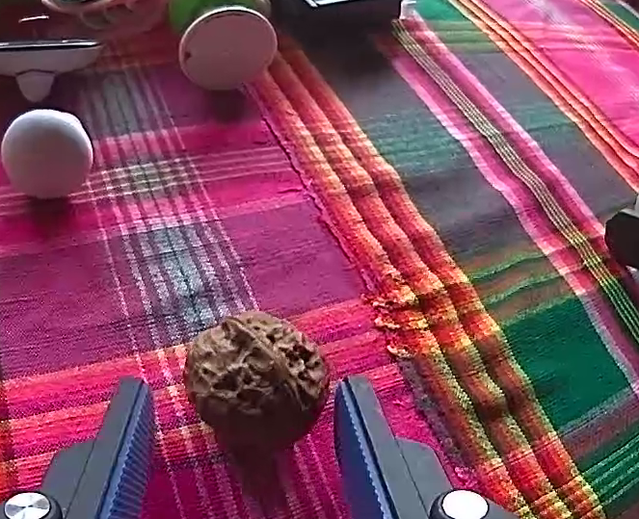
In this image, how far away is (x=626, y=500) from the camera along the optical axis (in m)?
0.137

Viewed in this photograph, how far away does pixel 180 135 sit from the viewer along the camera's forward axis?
0.605 ft

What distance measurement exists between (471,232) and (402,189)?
0.027 m

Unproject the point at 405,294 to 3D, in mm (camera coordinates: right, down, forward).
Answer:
(24, 10, 164)

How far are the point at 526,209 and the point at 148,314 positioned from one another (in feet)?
0.437

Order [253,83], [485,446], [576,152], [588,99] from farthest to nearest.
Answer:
[588,99]
[576,152]
[253,83]
[485,446]

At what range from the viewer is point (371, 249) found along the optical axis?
0.171m

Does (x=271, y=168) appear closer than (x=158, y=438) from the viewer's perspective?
No

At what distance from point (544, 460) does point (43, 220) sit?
14.9cm

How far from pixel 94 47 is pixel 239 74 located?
51mm

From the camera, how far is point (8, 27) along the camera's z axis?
0.661ft

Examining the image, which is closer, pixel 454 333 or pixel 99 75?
pixel 454 333

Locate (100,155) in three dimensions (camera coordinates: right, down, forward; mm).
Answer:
(-67, -32, 171)

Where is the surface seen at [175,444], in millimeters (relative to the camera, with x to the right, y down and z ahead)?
(-30, 41, 122)

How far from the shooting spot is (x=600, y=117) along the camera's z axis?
0.857 feet

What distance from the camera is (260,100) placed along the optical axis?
20.5cm

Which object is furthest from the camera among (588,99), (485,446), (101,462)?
(588,99)

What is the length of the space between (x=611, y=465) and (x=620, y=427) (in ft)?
0.045

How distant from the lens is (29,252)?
0.143 m

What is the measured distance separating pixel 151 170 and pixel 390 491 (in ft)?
0.404

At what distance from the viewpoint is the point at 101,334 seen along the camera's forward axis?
13.4 centimetres

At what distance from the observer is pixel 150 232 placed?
15.7cm

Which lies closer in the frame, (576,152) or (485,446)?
(485,446)
